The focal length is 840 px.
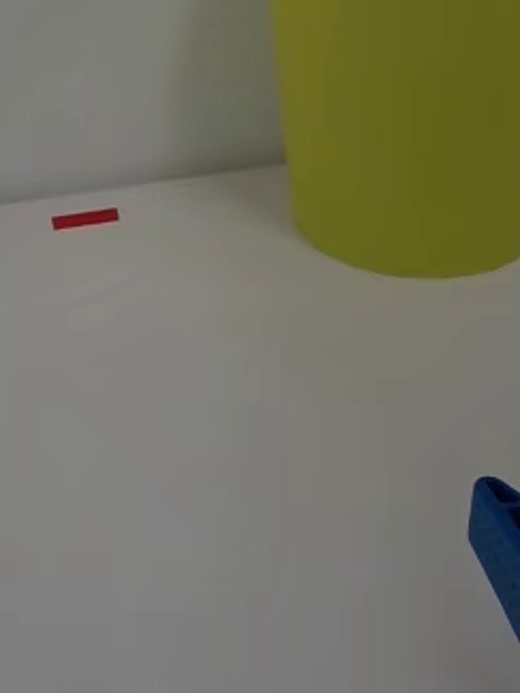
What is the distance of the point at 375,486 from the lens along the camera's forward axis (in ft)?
1.237

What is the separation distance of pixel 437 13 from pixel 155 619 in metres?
0.298

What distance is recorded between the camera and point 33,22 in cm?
52.9

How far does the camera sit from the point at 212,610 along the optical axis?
32.6cm

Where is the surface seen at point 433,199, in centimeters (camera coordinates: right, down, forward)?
(9.5, -8.2, 47.1)

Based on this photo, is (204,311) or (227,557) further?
(204,311)

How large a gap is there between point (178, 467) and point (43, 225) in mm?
254

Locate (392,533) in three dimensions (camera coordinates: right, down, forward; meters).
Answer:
(0.053, 0.075, 0.356)

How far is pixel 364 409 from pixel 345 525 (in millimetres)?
75

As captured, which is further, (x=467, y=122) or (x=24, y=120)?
(x=24, y=120)

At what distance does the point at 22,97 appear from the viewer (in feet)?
1.830

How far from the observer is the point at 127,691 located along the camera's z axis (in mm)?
298

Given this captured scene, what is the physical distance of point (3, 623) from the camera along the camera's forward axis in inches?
12.53

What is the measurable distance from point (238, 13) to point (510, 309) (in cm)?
26.7

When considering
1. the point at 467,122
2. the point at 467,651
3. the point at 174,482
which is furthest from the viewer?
the point at 467,122

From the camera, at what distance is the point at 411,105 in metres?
0.434

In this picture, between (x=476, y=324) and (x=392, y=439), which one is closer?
(x=392, y=439)

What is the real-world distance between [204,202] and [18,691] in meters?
0.371

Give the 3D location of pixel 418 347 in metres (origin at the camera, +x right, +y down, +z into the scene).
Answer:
(0.082, -0.001, 0.457)

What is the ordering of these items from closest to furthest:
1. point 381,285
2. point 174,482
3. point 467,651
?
point 467,651, point 174,482, point 381,285

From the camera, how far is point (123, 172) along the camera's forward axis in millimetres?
610

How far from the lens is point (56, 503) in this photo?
0.368 meters

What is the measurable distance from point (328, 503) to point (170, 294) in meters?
0.184
